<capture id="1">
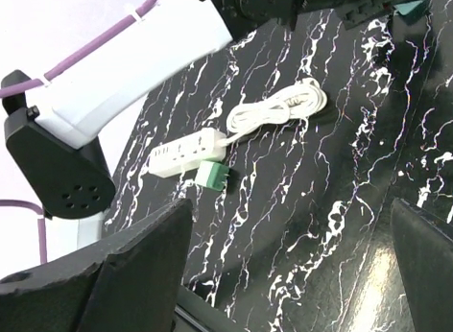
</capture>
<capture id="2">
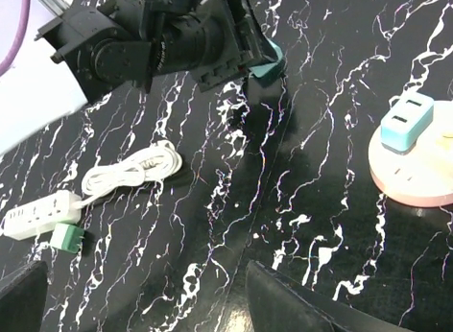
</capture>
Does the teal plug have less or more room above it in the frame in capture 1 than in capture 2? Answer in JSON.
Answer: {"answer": "less"}
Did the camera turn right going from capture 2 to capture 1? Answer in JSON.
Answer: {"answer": "no"}
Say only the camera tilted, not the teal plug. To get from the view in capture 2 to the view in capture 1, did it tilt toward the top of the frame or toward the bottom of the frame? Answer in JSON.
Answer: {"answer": "toward the bottom of the frame"}
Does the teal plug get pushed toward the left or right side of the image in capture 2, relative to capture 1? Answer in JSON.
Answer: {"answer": "left"}
